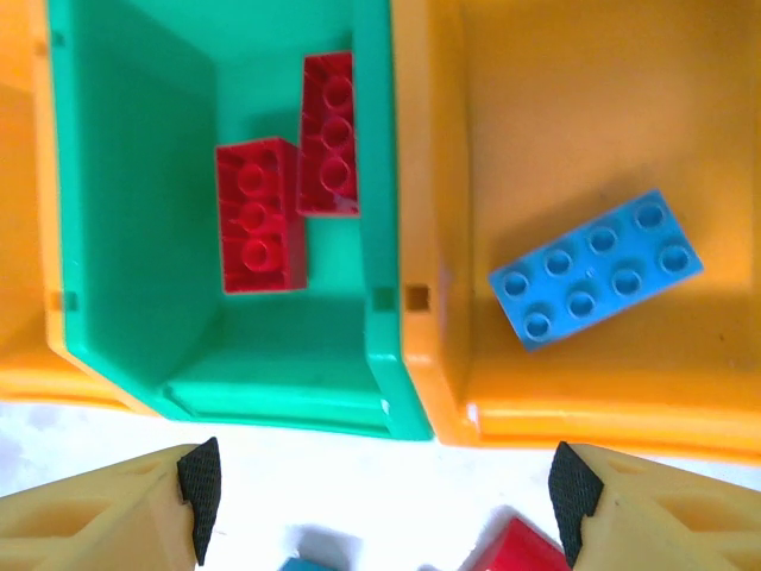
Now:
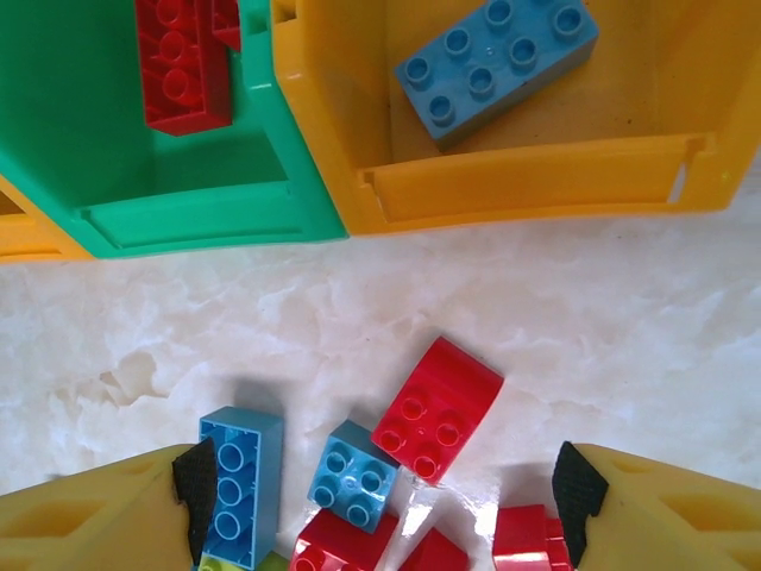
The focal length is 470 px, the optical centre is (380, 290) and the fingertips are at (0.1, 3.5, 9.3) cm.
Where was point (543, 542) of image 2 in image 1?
out of view
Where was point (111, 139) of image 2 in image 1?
[186, 303]
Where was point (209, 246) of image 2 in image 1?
[288, 428]
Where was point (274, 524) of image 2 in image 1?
out of view
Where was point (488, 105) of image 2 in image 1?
[585, 323]
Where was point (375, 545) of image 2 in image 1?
out of view
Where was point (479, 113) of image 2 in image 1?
[576, 331]
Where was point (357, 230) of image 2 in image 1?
[448, 442]
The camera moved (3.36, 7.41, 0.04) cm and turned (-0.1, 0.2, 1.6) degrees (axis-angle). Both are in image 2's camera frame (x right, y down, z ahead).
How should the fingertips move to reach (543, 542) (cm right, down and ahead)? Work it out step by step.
In image 1: out of view, so can't triangulate
Depth by eye ≈ 16.0 cm
Right of the camera = (x - centre x) * depth / focal length = (543 - 380) * 16.0 / 470 = 5.5 cm
Down from the camera = (y - centre y) * depth / focal length = (542 - 290) * 16.0 / 470 = 8.6 cm
Offset = (right, down, depth) - fingertips = (5.5, 8.6, 16.0) - (0.1, 3.5, 9.3) = (5.4, 5.1, 6.7) cm
Would closing now pinch that exact spot? no
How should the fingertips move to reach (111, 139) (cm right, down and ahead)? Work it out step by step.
In image 1: (186, 303)
Lens distortion: small
Corrected for the turn = (186, 303) rotated by (0.1, -0.2, -1.6) degrees = (185, 308)
Parallax in y = 308 - 139 = 169 px
Pixels from centre = 308 - 290 = 18 px
Depth = (focal length * move down - pixels from centre * move ahead) / parallax = (470 * 7.41 - 18 * 0.04) / 169 = (3482.7 - 0.72) / 169 = 3481.98 / 169 = 20.6 cm
Right of the camera ≈ -12.0 cm
Down from the camera ≈ -6.7 cm
Offset = (right, down, depth) - fingertips = (-12.0, -6.7, 20.6) - (0.1, 3.5, 9.3) = (-12.1, -10.2, 11.3) cm
Would closing now pinch that exact spot? no
